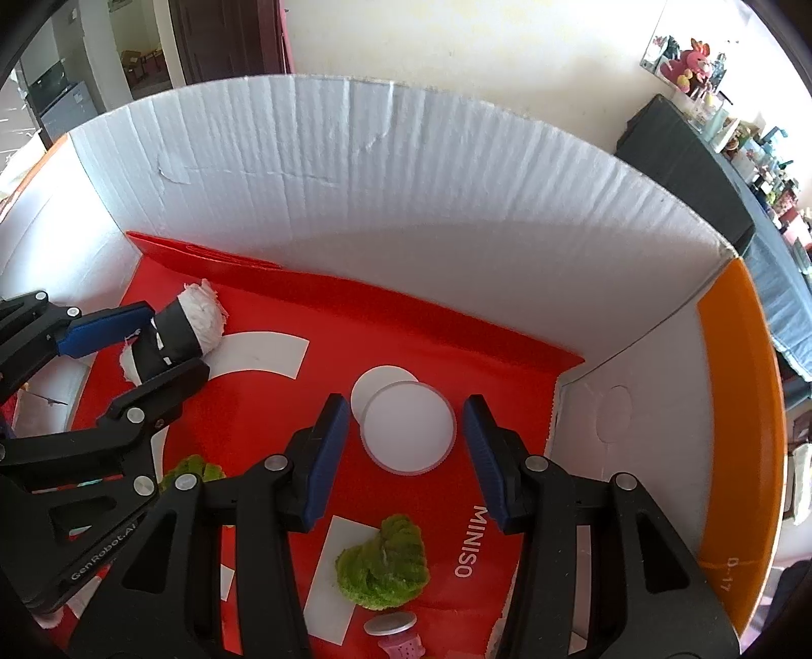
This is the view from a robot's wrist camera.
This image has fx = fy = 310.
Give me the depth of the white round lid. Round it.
0.11 m
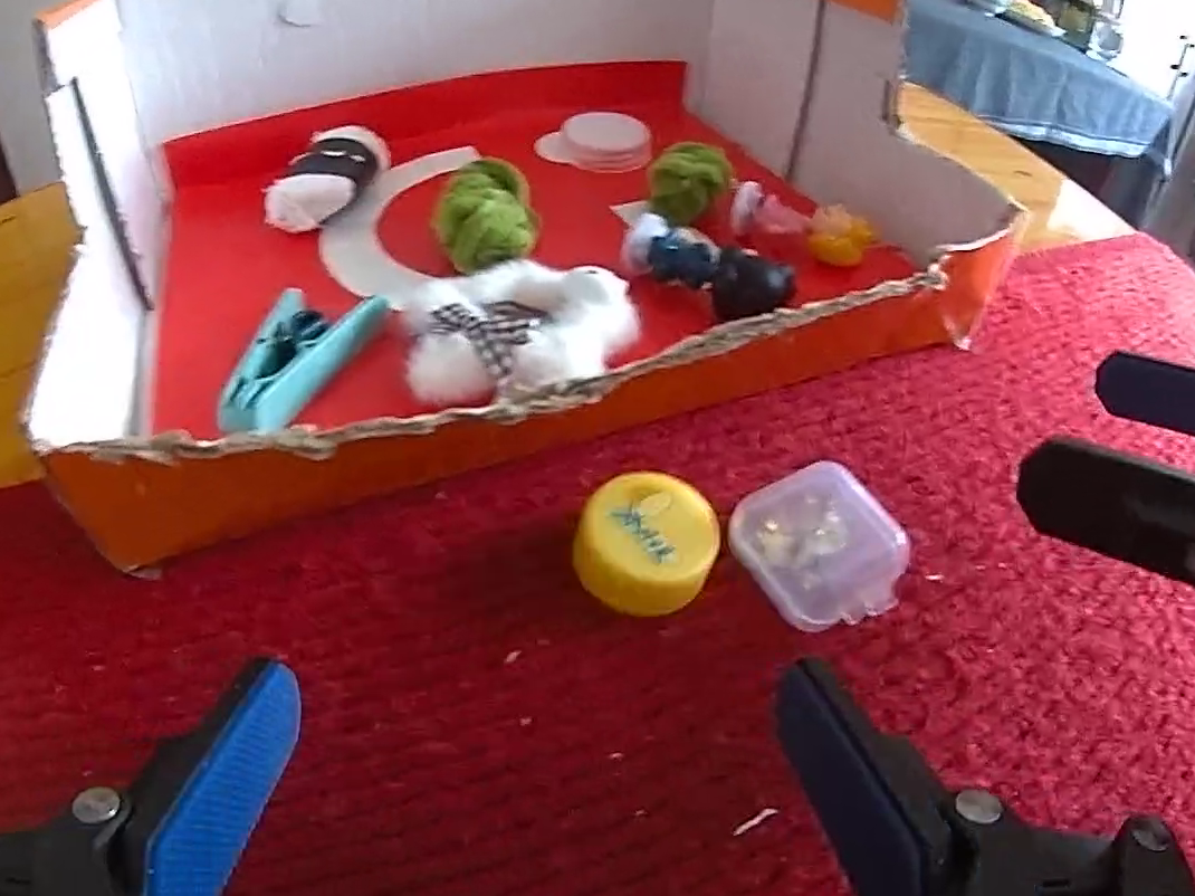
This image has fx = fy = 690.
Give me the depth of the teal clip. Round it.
0.16 m
